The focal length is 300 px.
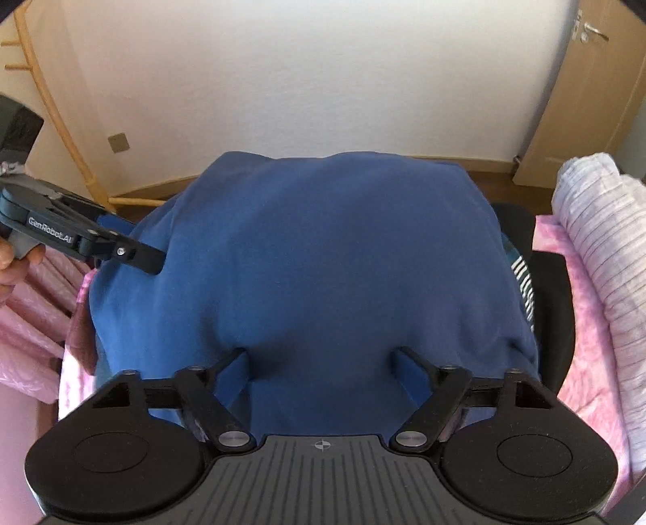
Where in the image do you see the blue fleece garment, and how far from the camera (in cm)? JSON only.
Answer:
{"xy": [323, 250], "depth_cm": 15.5}

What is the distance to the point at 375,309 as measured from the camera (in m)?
0.147

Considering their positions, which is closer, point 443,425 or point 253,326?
point 443,425

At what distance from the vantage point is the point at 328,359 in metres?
0.129

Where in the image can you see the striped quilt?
(605,250)

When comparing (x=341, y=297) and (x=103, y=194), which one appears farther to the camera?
(x=103, y=194)

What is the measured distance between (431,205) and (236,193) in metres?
0.119

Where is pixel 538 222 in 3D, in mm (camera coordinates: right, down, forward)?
(353, -101, 387)

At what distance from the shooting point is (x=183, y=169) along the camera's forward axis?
3.945 ft

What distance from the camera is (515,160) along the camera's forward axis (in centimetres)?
118.0

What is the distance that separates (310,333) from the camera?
0.436 ft

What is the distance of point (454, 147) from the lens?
1.194 m

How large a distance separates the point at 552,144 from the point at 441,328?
56.79 inches

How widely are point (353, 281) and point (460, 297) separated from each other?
0.209 feet

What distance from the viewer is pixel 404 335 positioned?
0.142 metres

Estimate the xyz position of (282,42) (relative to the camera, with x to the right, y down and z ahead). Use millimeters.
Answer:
(-119, -826, 783)

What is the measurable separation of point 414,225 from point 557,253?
322mm

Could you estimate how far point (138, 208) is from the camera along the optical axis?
1.203 metres

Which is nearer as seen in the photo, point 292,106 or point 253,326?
point 253,326
